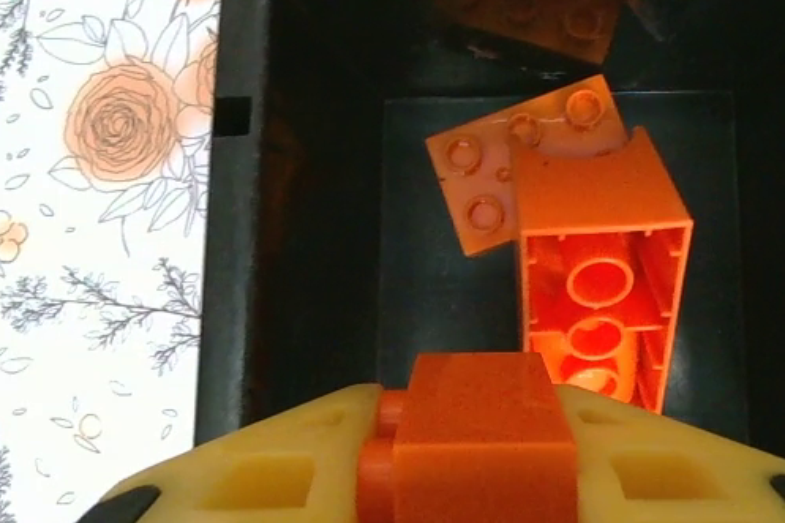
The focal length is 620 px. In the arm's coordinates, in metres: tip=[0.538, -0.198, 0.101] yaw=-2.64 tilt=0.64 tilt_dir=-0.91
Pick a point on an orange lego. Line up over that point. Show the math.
Orange lego: at (466, 479)
Going straight down, the gripper lands at: (464, 414)
Gap right in the picture ≈ 0.004 m
Gap up in the picture ≈ 0.000 m
Picture right, in the arm's axes = (cos(yaw), sin(yaw)) = (cos(-2.64), sin(-2.64)) = (-0.877, -0.481)
Picture up, in the arm's axes = (-sin(yaw), cos(yaw)) = (0.481, -0.877)
Move = gap right × picture right + gap up × picture up = 0.004 × (-0.877, -0.481) + 0.000 × (0.481, -0.877) = (-0.004, -0.002) m
New position = tip + move = (0.538, -0.198) + (-0.004, -0.002) = (0.534, -0.200) m
Length of the move = √((-0.004)² + (-0.002)²) = 0.004 m
Lined up before moving (within 0.02 m)? 0.004 < 0.02, so yes
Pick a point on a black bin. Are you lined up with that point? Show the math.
Black bin: at (782, 60)
Going straight down, the gripper lands at: (464, 414)
Gap right in the picture ≈ 0.067 m
Gap up in the picture ≈ 0.068 m
Picture right, in the arm's axes = (cos(yaw), sin(yaw)) = (cos(-2.64), sin(-2.64)) = (-0.877, -0.481)
Picture up, in the arm's axes = (-sin(yaw), cos(yaw)) = (0.481, -0.877)
Move = gap right × picture right + gap up × picture up = 0.067 × (-0.877, -0.481) + 0.068 × (0.481, -0.877) = (-0.026, -0.092) m
New position = tip + move = (0.538, -0.198) + (-0.026, -0.092) = (0.512, -0.290) m
Length of the move = √((-0.026)² + (-0.092)²) = 0.096 m
Lined up (within 0.02 m)? 0.096 ≥ 0.02, so no
